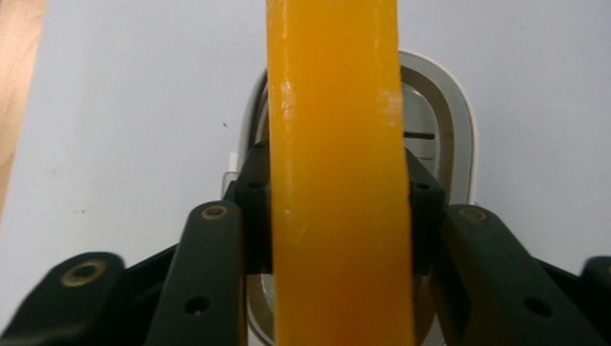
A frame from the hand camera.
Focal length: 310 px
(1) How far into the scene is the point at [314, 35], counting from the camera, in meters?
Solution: 0.077 meters
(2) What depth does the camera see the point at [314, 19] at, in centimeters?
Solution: 7.7 centimeters
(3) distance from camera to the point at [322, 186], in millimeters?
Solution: 75 millimeters
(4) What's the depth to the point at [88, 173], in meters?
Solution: 0.190 meters
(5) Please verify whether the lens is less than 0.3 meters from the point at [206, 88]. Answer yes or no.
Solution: yes
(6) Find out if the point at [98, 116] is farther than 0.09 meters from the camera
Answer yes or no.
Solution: yes
